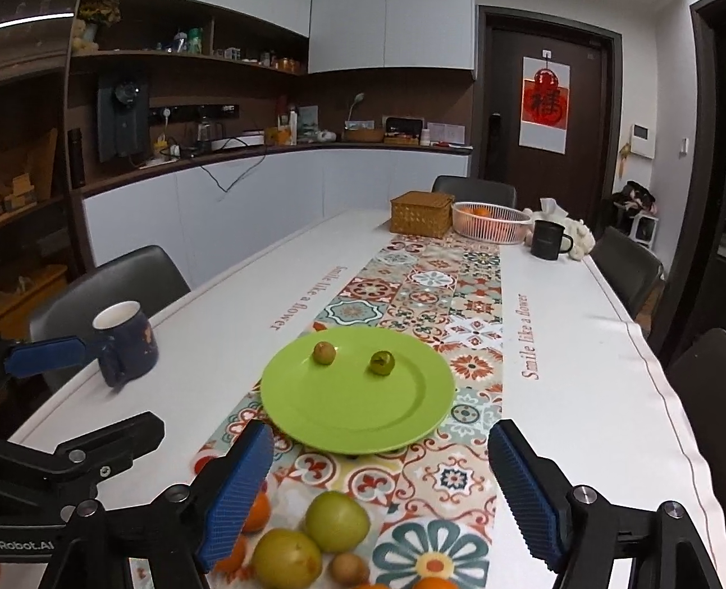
The patterned runner located at (435, 481) is at a depth of 0.27m.
From the look of it, the point at (203, 134) is 1.49m from the camera.
For the point at (251, 242) versus the point at (324, 361), closer to the camera is the point at (324, 361).
Measured from the camera, the closer of the point at (459, 143) and the point at (225, 587) is the point at (225, 587).
